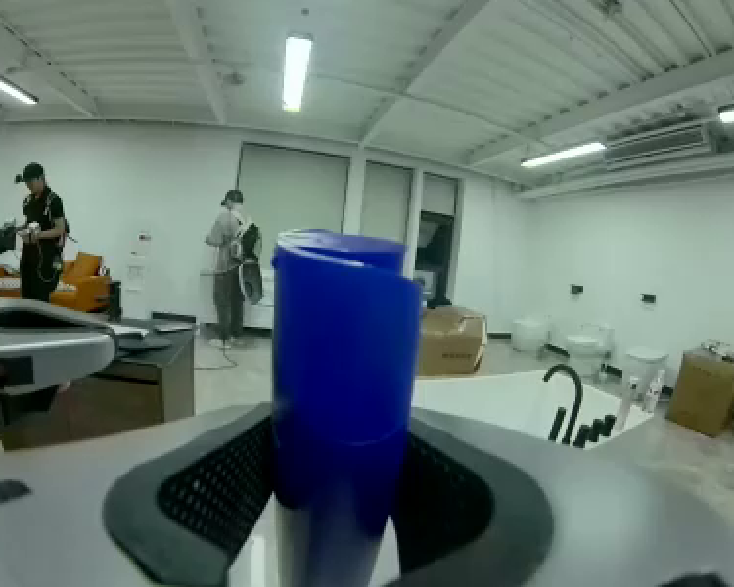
**Question:** Work out how far point (87, 253) is from the camera's viewpoint. (Unit: centimetres) Roughly is fine. Don't use digits.
**Answer:** Three hundred four centimetres.

**Question:** I want to know how far point (145, 323) is from the bathtub at (509, 398). (Unit: centimetres) Roughly is fine. Don't use digits.
**Answer:** One hundred ninety-seven centimetres.

**Question:** Say how far point (333, 126) is from point (87, 253). (Unit: centimetres) Roughly is fine. Don't use digits.
**Answer:** Three hundred ninety-one centimetres.

